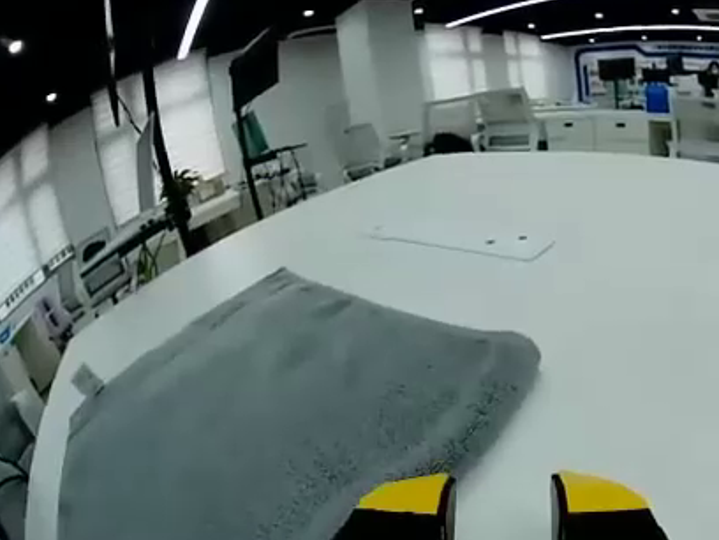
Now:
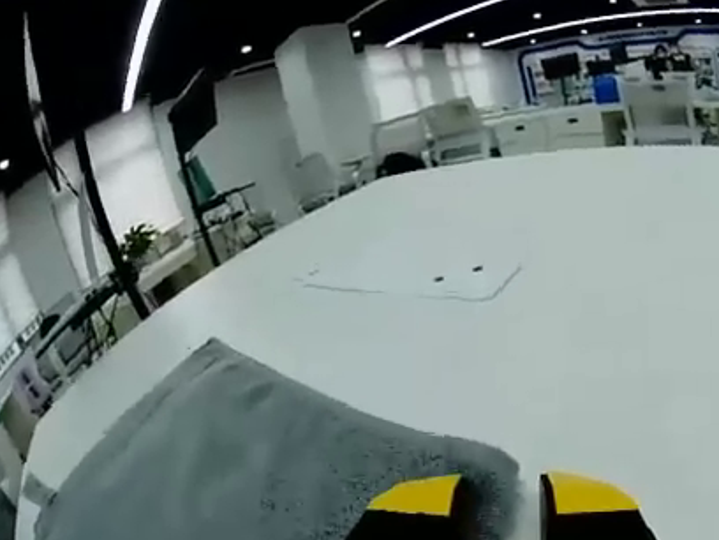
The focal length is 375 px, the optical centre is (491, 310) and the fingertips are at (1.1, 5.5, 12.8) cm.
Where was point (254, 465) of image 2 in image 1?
[335, 355]
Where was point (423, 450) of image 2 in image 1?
[479, 362]
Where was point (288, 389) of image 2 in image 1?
[365, 304]
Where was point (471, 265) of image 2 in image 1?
[517, 234]
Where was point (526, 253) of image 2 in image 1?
[563, 231]
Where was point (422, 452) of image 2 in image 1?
[477, 365]
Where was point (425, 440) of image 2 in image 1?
[484, 347]
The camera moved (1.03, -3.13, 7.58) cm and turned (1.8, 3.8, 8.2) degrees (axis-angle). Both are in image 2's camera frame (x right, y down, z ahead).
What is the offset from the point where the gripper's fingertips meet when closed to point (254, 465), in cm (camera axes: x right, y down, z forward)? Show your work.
In image 1: (335, 355)
Lens distortion: too large to triangulate
Depth ≈ 16.6 cm
Right of the camera ≈ -13.3 cm
Down from the camera ≈ 8.7 cm
Offset = (right, down, depth) - fingertips = (-13.3, 8.7, 16.6) - (1.1, 5.5, 12.8) = (-14.4, 3.2, 3.8) cm
Would the fingertips close on that exact spot? no
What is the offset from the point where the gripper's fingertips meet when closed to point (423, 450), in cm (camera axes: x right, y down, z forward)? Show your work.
In image 1: (479, 362)
Lens distortion: too large to triangulate
Depth ≈ 15.0 cm
Right of the camera ≈ -2.9 cm
Down from the camera ≈ 6.0 cm
Offset = (right, down, depth) - fingertips = (-2.9, 6.0, 15.0) - (1.1, 5.5, 12.8) = (-4.0, 0.5, 2.2) cm
Would the fingertips close on that exact spot? no
